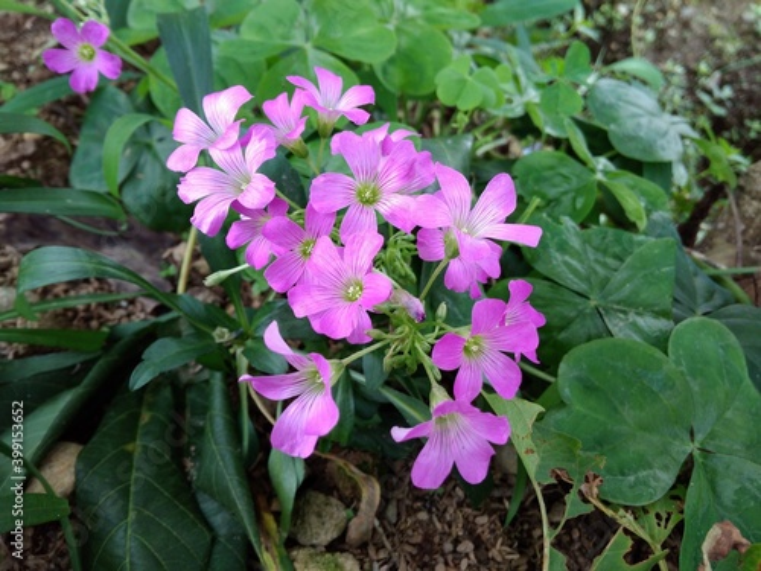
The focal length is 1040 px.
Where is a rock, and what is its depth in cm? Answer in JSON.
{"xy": [318, 519], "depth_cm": 24.2}
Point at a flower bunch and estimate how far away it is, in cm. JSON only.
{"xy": [356, 256], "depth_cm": 18.6}
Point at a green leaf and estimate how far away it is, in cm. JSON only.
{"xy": [221, 454], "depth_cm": 23.7}
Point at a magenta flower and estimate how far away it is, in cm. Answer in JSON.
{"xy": [305, 393], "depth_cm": 19.4}
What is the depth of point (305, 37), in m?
0.274
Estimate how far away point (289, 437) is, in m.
0.190
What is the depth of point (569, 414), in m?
0.229
